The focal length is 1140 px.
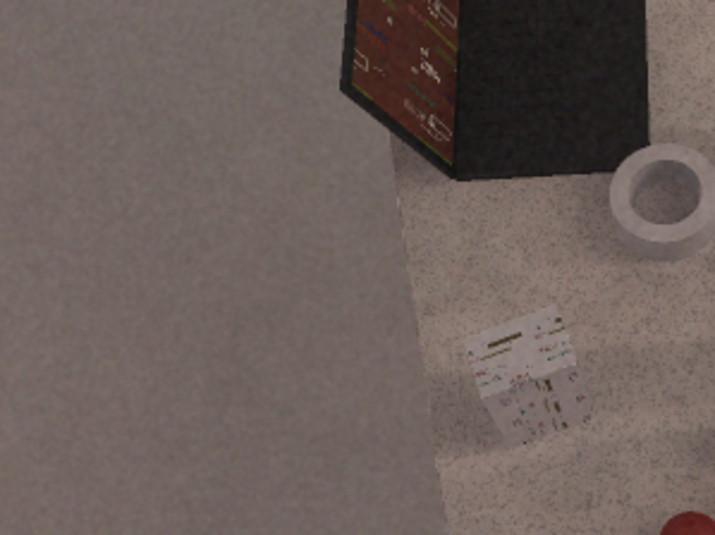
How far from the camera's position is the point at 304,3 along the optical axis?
2.273 meters

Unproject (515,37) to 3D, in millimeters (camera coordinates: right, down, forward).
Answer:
(184, -265, 1319)

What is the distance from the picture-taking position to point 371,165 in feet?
6.813

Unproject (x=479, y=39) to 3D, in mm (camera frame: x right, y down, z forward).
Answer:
(143, -264, 1331)

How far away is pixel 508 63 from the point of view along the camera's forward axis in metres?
1.305

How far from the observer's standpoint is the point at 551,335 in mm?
991

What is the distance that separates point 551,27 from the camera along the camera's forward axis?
1310 mm

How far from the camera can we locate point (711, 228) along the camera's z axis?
113.6 cm

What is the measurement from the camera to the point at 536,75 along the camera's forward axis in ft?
4.230

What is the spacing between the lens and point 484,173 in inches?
49.42
